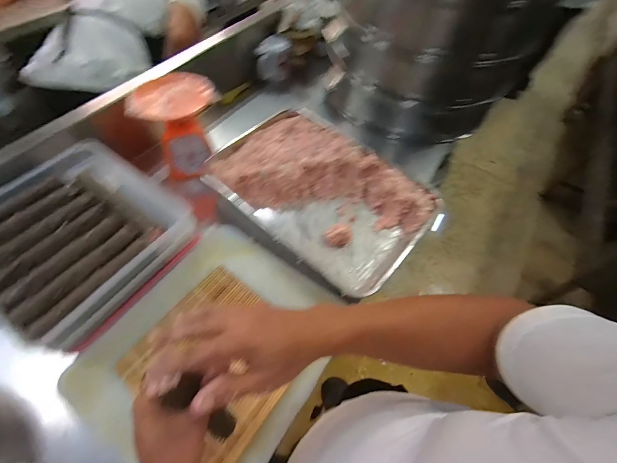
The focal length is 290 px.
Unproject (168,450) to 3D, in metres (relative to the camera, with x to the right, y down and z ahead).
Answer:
(-0.133, 0.206, 0.278)

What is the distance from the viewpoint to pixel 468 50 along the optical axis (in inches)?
30.28

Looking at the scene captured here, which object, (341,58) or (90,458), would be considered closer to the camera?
(90,458)

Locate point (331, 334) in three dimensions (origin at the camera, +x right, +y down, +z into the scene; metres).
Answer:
(0.024, 0.108, 0.310)

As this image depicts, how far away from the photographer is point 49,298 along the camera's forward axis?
1.473 feet

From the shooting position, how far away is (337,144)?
705mm

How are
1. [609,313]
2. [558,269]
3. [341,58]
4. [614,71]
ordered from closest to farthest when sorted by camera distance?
[341,58]
[609,313]
[558,269]
[614,71]

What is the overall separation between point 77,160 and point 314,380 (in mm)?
623

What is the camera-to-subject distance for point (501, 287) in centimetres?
163.6

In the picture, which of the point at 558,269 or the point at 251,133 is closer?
the point at 251,133

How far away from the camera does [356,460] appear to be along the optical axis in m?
0.281

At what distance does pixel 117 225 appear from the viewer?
0.528 meters

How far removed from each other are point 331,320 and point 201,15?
1157mm

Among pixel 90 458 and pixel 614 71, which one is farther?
pixel 614 71

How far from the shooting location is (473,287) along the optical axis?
5.202ft

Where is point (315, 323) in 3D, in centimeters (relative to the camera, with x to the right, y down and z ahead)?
(0.7, 9.7, 31.1)

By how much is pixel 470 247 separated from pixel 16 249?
1.833 m

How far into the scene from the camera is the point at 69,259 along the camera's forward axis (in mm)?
488

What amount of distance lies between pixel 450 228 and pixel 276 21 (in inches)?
52.96

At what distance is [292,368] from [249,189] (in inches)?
18.67

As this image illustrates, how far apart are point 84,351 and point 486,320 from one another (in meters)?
0.592

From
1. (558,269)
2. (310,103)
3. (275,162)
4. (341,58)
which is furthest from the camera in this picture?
(558,269)

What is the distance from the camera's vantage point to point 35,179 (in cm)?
56.7
